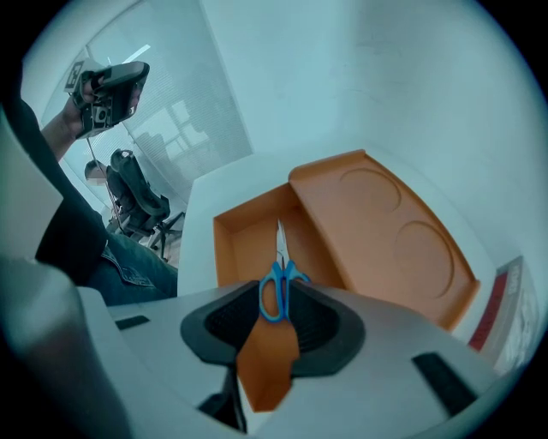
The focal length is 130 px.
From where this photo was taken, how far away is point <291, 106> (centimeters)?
65 centimeters

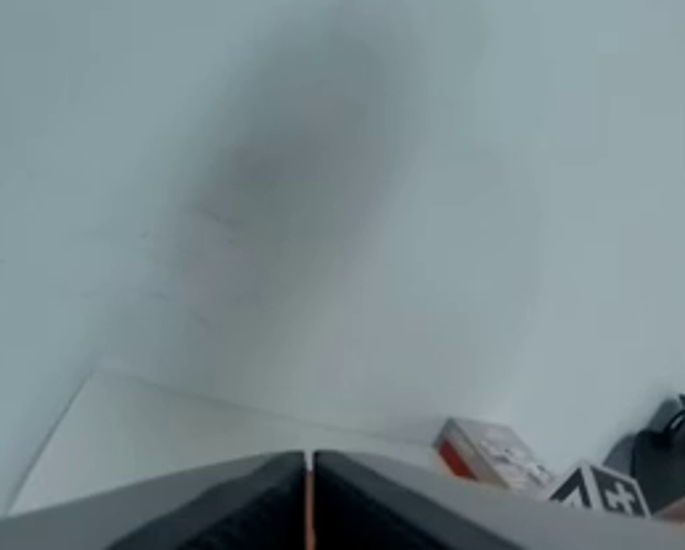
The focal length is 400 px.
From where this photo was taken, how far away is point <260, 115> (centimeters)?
50 centimeters

